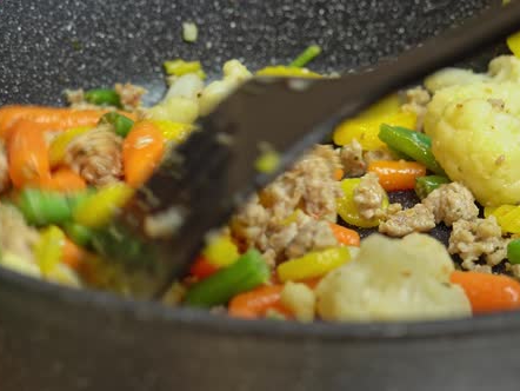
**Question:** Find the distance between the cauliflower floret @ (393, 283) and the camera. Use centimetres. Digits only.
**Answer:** 38.0

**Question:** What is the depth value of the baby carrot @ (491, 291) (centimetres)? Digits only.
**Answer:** 41.8

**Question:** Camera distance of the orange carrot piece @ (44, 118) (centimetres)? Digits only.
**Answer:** 49.2

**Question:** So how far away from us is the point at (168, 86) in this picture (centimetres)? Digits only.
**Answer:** 54.0

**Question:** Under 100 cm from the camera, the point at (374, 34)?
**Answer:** yes

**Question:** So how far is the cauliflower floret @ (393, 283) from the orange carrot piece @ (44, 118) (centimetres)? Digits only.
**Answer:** 16.8

